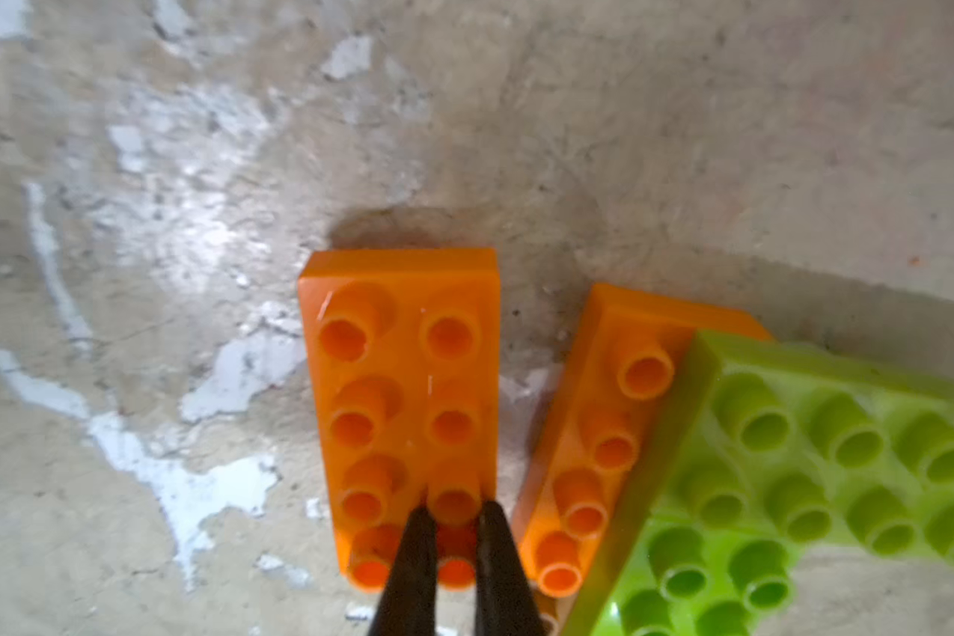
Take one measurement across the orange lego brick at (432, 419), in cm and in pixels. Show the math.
True size ≈ 3.0 cm
Edge pixels: (318, 421), (496, 418)
Apparent size = √((496 - 318)² + (421 - 418)²) = 178 px
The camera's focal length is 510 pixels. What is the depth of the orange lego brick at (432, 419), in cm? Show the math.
Distance = focal length · true size / apparent size = 510 · 3.0 / 178 = 8.6 cm
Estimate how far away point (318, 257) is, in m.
0.085
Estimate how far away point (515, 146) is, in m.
0.084
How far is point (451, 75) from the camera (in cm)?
8.0
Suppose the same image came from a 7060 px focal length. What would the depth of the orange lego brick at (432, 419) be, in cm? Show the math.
Distance = focal length · true size / apparent size = 7060 · 3.0 / 178 = 119.0 cm
